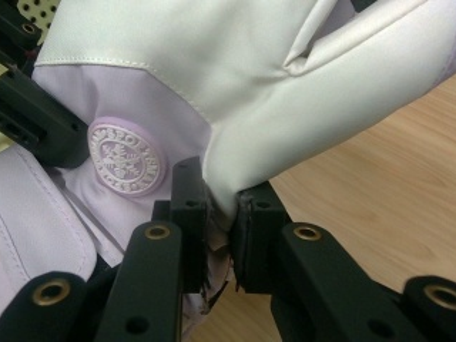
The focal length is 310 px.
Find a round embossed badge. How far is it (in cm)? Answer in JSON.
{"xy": [127, 158], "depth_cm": 9.7}
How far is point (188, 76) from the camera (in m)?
0.086
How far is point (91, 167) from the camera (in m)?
0.112
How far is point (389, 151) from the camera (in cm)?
27.3
